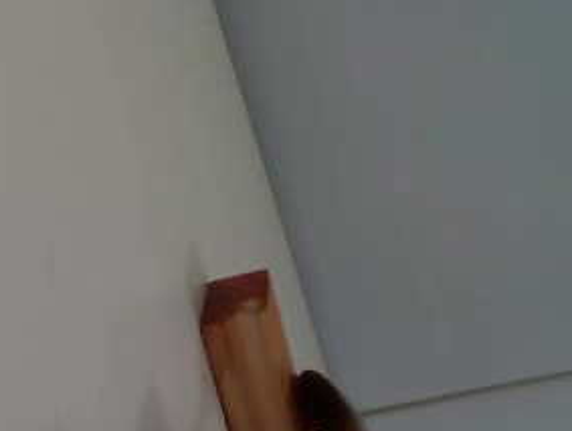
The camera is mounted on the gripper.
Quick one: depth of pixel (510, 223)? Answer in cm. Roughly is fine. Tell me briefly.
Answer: The range from the camera to pixel (510, 223) is 61 centimetres.
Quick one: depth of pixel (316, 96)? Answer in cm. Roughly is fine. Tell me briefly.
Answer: The range from the camera to pixel (316, 96) is 56 centimetres.
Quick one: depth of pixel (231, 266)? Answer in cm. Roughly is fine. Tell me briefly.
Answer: The range from the camera to pixel (231, 266) is 37 centimetres.
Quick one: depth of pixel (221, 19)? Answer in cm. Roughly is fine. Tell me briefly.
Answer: The range from the camera to pixel (221, 19) is 54 centimetres.
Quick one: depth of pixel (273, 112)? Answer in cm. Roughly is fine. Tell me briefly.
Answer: The range from the camera to pixel (273, 112) is 57 centimetres.
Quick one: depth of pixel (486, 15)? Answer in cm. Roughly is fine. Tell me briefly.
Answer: The range from the camera to pixel (486, 15) is 54 centimetres.
